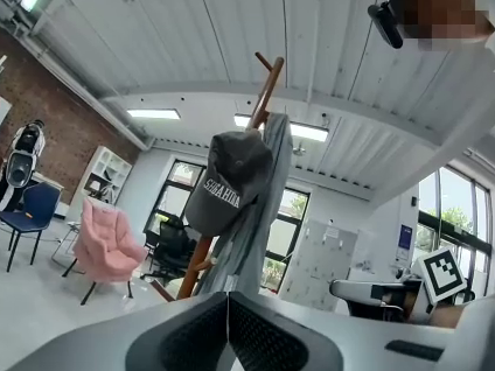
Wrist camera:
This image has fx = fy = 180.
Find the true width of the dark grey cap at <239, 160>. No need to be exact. Close to 5 in.
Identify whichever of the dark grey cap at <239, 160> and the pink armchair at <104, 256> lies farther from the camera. I'd go with the pink armchair.
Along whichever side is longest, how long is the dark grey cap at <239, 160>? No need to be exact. 10 in or so.
